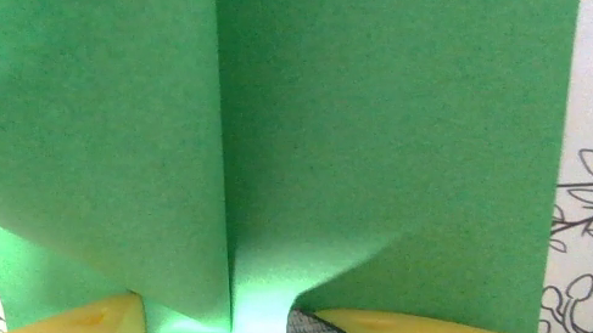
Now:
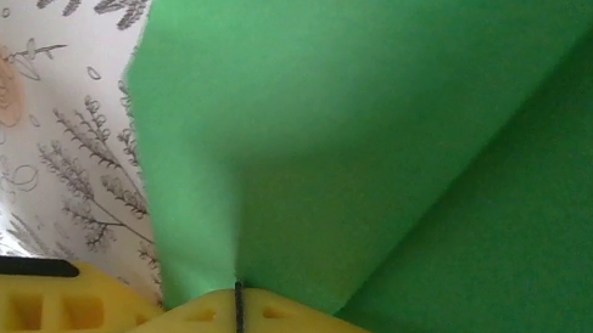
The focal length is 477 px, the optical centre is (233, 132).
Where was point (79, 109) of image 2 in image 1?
out of view
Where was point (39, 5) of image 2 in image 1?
out of view
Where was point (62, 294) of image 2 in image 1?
out of view
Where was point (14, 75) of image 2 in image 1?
out of view
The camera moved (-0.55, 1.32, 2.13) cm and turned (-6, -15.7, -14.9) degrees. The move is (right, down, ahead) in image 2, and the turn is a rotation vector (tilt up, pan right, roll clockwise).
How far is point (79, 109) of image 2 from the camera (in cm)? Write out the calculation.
Same point in image 1: out of view, so can't triangulate
Depth by eye ≈ 11.5 cm
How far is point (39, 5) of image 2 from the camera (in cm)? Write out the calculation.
Same point in image 1: out of view, so can't triangulate
Depth by eye ≈ 11.0 cm
